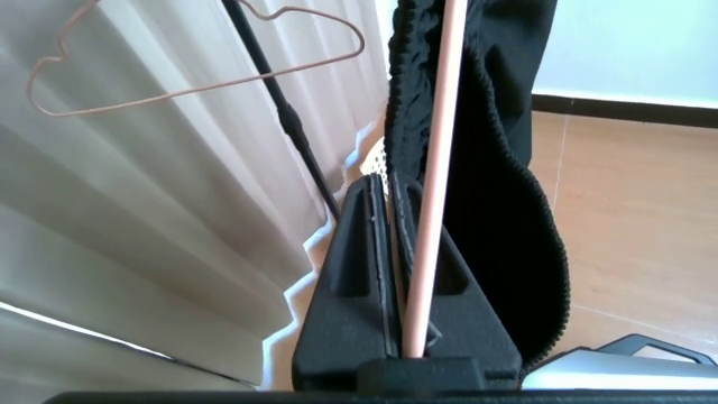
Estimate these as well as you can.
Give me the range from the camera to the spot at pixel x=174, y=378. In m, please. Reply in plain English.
Its depth is about 0.88m.

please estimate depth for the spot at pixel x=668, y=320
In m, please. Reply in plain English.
The depth is 1.05m.

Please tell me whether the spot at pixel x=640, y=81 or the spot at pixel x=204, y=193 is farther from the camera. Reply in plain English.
The farther one is the spot at pixel x=640, y=81.

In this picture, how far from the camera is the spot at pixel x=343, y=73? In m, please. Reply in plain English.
Depth: 1.40m.

